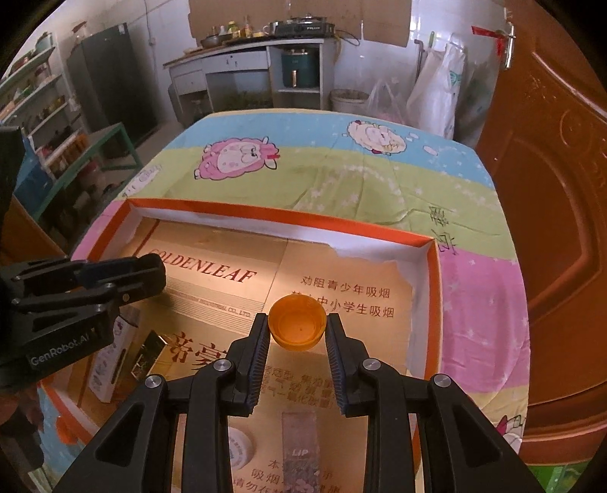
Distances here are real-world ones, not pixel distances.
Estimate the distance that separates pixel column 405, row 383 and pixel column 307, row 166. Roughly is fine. 243 millimeters
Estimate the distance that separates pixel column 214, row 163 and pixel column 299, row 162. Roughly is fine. 115 millimeters
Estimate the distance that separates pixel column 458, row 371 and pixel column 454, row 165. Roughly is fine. 276 millimeters
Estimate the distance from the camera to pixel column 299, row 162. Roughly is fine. 261 millimeters
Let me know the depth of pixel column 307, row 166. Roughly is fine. 255 millimeters
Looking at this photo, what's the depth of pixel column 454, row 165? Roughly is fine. 262 millimeters
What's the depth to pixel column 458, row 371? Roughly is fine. 127 millimeters
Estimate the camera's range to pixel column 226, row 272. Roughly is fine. 177 millimeters
